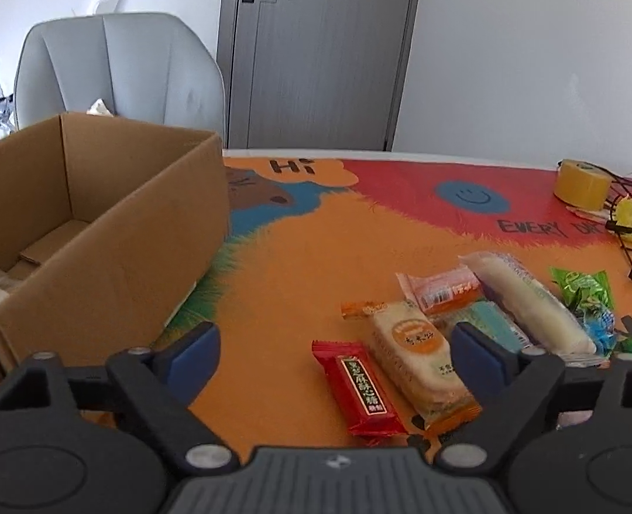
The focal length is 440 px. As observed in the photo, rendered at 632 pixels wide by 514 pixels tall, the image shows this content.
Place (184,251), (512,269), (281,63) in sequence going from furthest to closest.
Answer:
1. (281,63)
2. (512,269)
3. (184,251)

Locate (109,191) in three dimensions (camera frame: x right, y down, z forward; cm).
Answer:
(-16.5, -4.9, 31.8)

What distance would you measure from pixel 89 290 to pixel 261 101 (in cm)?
185.5

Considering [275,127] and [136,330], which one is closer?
[136,330]

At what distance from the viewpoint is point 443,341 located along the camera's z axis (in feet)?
0.82

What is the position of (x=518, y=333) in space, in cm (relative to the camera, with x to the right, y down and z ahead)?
(13.1, 5.2, 26.1)

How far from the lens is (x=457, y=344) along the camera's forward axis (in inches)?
5.29

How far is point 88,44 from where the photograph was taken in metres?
0.74

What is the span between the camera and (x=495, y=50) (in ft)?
4.06

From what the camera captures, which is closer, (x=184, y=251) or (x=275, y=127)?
(x=184, y=251)

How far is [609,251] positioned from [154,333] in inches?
18.61

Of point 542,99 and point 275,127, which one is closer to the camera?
point 542,99

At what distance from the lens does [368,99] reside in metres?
1.98

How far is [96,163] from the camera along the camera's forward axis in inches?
12.18

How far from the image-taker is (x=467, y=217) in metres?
0.45

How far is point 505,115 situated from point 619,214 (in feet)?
2.93

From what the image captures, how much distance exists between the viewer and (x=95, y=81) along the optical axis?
765 millimetres

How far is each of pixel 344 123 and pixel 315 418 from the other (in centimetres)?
194.6

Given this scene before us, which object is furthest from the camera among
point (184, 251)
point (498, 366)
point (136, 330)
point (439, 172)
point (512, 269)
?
point (439, 172)

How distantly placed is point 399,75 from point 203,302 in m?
1.93

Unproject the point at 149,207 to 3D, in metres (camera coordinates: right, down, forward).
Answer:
(-0.081, -0.023, 0.201)

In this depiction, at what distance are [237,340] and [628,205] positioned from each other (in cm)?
49.7

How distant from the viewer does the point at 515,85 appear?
3.829 ft
